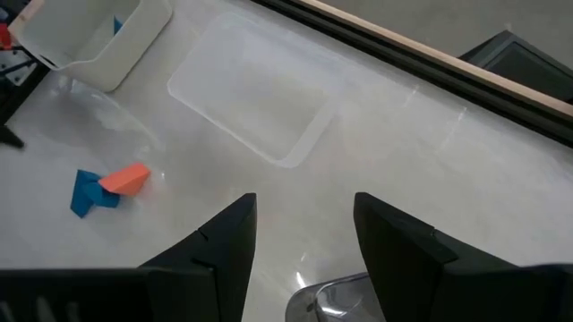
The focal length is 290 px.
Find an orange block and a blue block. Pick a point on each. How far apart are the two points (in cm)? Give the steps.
Orange block: pixel (124, 182), depth ≈ 37.1 cm
Blue block: pixel (104, 198), depth ≈ 37.9 cm
Difference in the image plane ≈ 3.7 cm
Depth difference = 37.9 - 37.1 = 0.8 cm
Distance = sqrt(difference in the image plane^2 + depth difference^2) = sqrt(3.7^2 + 0.8^2) = 3.8 cm
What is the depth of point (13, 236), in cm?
43.5
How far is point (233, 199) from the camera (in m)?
0.362
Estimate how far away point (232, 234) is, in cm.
7.3
